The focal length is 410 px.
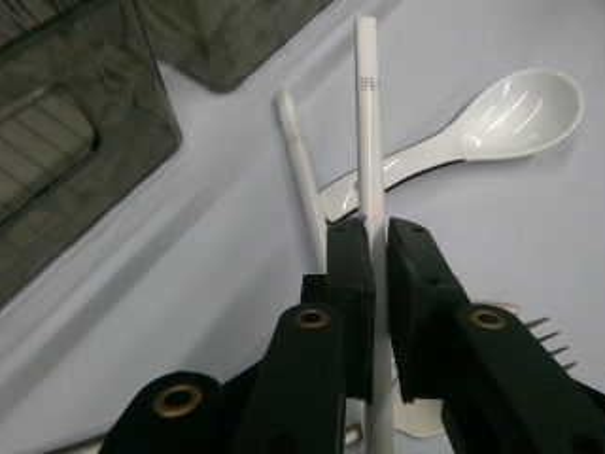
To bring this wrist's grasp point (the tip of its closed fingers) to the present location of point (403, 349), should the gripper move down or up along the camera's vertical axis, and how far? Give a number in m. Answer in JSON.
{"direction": "down", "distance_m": 0.017}

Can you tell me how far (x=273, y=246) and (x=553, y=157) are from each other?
0.475 feet

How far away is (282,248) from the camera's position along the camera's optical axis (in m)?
0.173

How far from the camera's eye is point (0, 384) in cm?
15.1

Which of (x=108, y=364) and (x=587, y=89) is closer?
(x=108, y=364)

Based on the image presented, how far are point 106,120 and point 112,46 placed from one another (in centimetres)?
2.6

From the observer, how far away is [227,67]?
0.195 m

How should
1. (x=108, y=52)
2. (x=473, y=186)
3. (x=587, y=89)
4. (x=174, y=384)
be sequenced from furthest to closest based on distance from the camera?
(x=587, y=89), (x=473, y=186), (x=108, y=52), (x=174, y=384)

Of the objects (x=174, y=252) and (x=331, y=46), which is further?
(x=331, y=46)

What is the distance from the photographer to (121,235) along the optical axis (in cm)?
17.6

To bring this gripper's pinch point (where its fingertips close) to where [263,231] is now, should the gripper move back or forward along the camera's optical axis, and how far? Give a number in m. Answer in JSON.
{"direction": "forward", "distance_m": 0.064}

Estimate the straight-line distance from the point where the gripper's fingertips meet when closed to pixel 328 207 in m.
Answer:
0.068

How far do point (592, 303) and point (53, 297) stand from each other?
21.7cm

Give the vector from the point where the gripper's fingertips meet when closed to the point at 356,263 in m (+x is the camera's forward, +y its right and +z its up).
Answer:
(-0.028, -0.008, 0.000)

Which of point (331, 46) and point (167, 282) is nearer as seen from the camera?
point (167, 282)

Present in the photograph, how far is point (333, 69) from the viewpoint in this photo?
0.217 meters

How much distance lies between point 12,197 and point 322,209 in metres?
0.128

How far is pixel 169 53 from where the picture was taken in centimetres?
20.6

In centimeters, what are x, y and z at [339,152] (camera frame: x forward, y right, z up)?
(19.4, 1.8, 3.5)

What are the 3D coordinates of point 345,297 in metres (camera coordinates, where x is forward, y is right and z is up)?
(0.077, 0.008, -0.013)

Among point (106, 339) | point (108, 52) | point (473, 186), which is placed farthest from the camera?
point (473, 186)

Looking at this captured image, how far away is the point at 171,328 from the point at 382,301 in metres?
0.095

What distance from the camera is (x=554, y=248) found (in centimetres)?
17.3

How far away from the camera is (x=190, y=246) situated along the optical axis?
0.173 metres

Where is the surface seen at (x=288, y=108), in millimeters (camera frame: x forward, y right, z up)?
(202, -6, 58)

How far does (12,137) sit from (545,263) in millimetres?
242

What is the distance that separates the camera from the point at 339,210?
0.576ft
